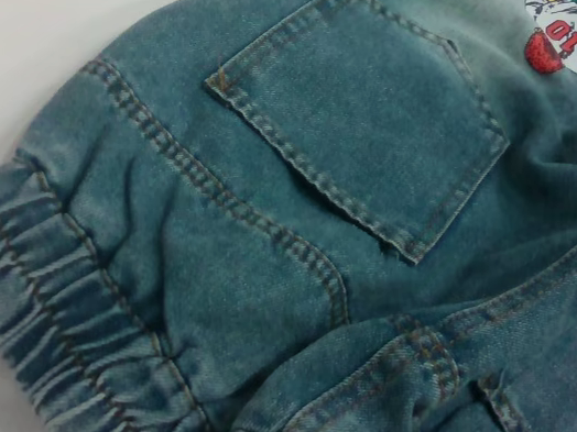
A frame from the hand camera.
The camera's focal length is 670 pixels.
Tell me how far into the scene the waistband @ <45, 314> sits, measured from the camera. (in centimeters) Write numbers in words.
Twenty-two centimetres.
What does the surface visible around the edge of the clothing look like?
It is a plain, pale whitish surface.
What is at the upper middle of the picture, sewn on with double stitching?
It is a denim patch pocket.
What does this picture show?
It is a close-up of a blue denim garment with visible stitching, a patch pocket and a gathered elastic band.
